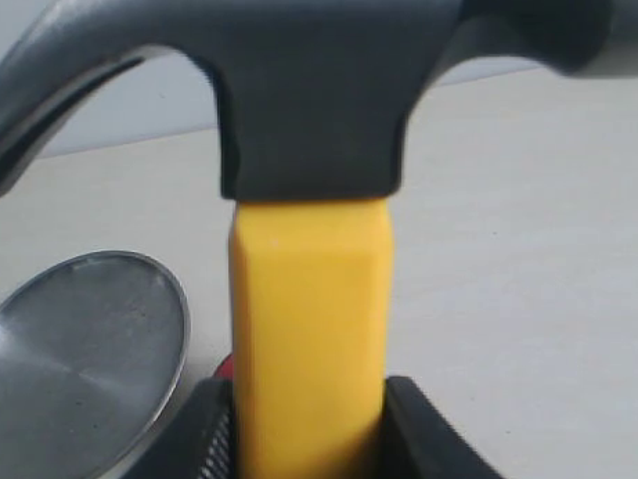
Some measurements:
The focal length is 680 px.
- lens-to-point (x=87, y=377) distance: 52.3 cm.
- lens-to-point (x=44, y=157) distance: 73.9 cm.
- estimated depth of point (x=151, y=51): 7.9 cm.
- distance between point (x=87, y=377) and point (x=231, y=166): 48.4 cm.
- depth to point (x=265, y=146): 8.3 cm.
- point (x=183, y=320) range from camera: 51.3 cm.
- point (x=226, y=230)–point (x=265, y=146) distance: 49.6 cm.
